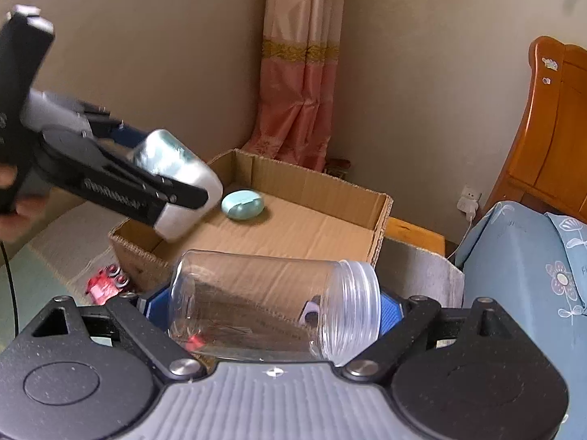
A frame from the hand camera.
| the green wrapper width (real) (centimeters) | not in this picture |
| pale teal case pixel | (x=243, y=205) |
